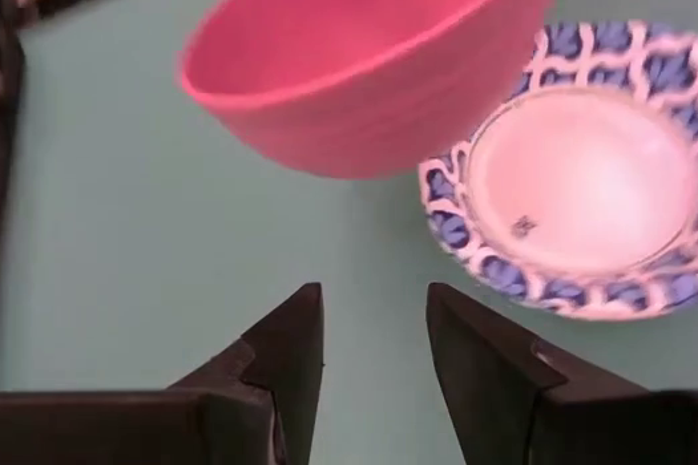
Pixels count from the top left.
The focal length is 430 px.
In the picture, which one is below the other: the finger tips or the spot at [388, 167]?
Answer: The finger tips.
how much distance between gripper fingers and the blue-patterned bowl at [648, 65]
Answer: 28.0 cm.
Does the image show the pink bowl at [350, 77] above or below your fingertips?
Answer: Above.
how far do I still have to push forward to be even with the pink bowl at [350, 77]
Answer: 4.5 cm.
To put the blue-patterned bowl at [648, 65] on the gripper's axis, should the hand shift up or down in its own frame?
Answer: Up.
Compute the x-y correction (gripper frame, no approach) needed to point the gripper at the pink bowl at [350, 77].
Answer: 0.6 cm left / 5.4 cm up.
